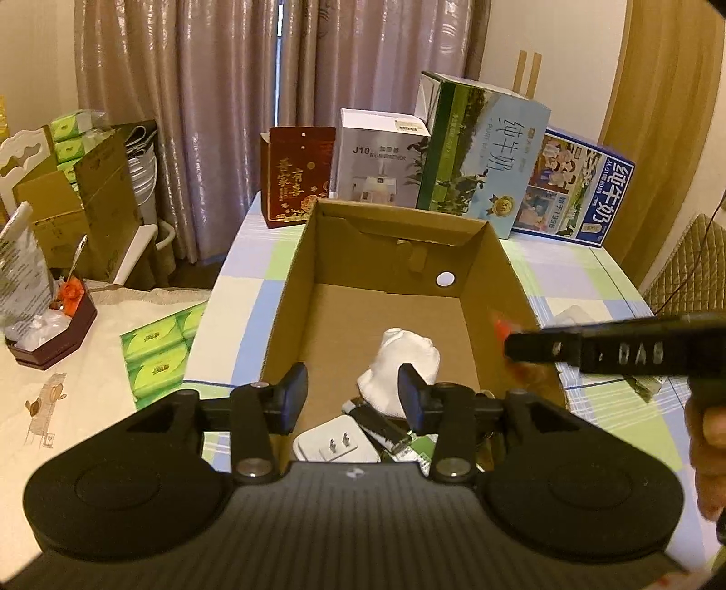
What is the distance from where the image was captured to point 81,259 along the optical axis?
2.435ft

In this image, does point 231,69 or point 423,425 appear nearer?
point 423,425

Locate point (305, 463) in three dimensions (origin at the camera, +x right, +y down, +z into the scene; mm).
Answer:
(-10, 36, 61)

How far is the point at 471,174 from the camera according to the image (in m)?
0.52

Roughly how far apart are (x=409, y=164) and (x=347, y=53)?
3.199 feet

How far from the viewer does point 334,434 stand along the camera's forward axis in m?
0.27

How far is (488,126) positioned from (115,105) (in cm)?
164.4

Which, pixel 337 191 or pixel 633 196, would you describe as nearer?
pixel 337 191

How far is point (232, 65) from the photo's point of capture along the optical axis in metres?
1.11

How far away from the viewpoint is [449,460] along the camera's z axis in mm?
62

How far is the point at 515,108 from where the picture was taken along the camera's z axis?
43.5 centimetres

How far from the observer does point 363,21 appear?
103.4 cm

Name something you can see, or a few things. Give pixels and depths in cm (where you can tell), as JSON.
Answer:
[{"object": "white crumpled cloth", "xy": [389, 368]}, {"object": "open cardboard box", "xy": [495, 268], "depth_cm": 35.8}, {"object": "white plug adapter", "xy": [334, 445], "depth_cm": 26.3}, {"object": "dark lighter", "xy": [379, 425], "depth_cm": 28.5}]

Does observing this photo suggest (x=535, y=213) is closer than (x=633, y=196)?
Yes

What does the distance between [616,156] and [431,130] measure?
43.0 cm

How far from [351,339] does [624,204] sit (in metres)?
0.85

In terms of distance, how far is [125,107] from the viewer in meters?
1.15

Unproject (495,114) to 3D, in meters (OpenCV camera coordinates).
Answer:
(0.218, -0.268, 0.443)
